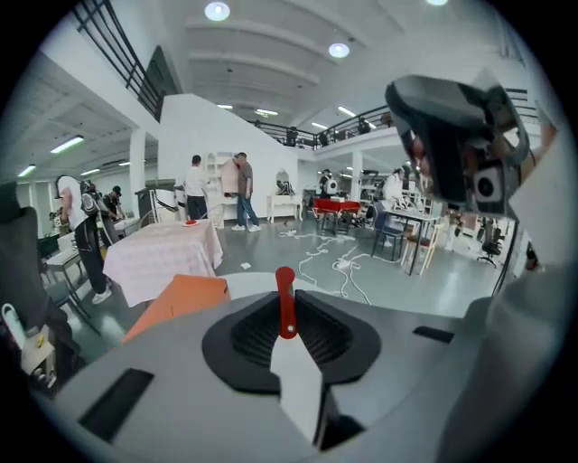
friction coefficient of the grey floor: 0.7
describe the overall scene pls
Wide fisheye view of a large, bright indoor space with white walls, a grey floor and a railed upper level. Several people are standing around, with tables, chairs and loose white cables on the floor. In the foreground there's a grey surface and a red-tipped part pointing into the scene.
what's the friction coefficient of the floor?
The floor's friction coefficient is 0.7.
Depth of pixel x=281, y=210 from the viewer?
393 cm
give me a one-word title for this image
Workshop
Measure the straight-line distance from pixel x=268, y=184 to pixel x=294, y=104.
542 cm
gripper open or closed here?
Can't tell from this view, since a pair of jaws isn't clearly visible.
